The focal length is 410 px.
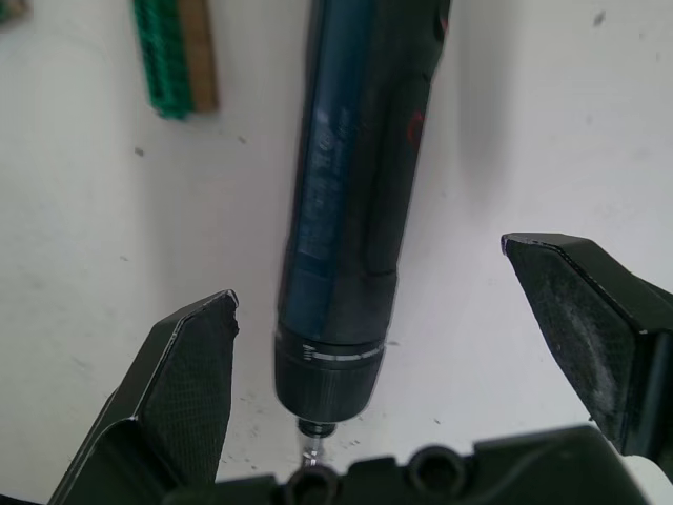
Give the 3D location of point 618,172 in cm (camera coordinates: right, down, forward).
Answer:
(8.6, -2.5, 12.4)

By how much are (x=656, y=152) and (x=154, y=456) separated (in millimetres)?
151

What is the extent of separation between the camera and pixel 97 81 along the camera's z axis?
0.157 m

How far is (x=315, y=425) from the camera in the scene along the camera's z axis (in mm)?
134

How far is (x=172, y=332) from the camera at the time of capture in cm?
7.8

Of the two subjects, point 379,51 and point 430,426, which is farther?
point 430,426

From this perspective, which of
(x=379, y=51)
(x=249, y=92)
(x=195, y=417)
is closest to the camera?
(x=195, y=417)

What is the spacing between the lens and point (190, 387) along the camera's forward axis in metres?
0.076

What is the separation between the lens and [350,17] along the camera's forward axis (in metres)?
0.102

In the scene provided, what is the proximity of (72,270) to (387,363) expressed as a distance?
14.7 cm

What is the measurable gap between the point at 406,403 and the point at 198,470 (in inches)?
3.74

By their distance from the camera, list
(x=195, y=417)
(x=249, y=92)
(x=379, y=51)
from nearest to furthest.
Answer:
(x=195, y=417), (x=379, y=51), (x=249, y=92)

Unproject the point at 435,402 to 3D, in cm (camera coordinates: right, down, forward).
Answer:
(3.5, 5.4, 14.7)

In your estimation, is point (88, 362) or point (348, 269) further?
point (88, 362)

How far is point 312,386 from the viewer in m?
0.127

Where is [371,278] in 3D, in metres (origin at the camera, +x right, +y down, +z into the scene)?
(0.010, 0.008, 0.122)

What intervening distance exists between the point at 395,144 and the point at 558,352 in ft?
0.214

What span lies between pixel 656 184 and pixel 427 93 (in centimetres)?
7.7

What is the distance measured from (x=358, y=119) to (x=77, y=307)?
0.529 ft

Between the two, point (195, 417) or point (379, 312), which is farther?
point (379, 312)

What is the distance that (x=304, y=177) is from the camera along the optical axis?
4.61 inches

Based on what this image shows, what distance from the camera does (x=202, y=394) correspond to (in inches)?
3.11

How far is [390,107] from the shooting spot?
4.25 inches
